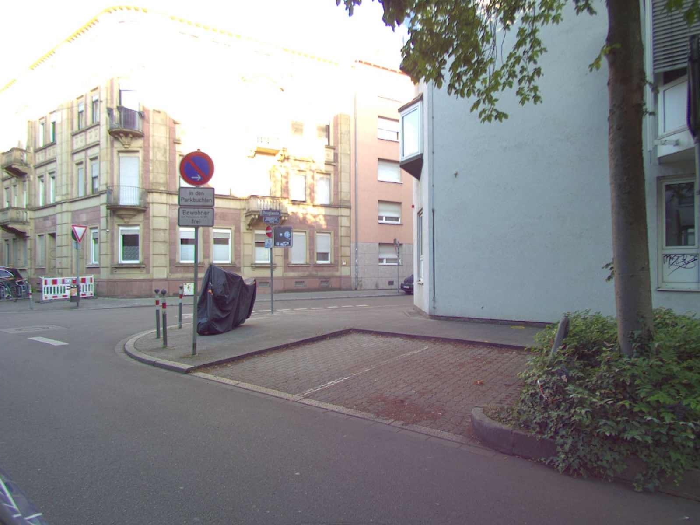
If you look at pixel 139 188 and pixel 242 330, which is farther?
pixel 139 188

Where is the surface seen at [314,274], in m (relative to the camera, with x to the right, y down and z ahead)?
(-2.12, 0.71, 26.01)

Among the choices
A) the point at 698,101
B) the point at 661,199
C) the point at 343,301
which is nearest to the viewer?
the point at 698,101

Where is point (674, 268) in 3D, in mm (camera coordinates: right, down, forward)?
(6147, 105, 8353)

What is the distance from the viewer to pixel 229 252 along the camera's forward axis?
2350 centimetres

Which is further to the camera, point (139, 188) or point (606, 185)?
point (139, 188)

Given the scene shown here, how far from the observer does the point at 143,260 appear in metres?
21.1

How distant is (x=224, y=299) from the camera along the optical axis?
9.76m

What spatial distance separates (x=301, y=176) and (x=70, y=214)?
12.9 m

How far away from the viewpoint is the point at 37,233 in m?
26.7

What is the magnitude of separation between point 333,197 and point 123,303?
13032 mm

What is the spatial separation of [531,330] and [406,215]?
20902mm

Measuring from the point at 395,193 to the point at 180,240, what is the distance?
14089 mm

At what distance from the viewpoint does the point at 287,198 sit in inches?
990

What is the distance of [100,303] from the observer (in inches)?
773

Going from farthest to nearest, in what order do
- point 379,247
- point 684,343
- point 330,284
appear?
point 379,247
point 330,284
point 684,343

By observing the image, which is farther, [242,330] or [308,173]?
[308,173]

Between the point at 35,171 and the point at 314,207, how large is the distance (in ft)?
58.5

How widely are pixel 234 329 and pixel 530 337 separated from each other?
257 inches

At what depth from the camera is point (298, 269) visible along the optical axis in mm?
25486

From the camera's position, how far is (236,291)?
400 inches

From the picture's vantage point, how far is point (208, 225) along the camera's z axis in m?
7.19

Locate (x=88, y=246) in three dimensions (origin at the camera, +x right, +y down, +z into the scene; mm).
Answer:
(-13691, -805, 22668)
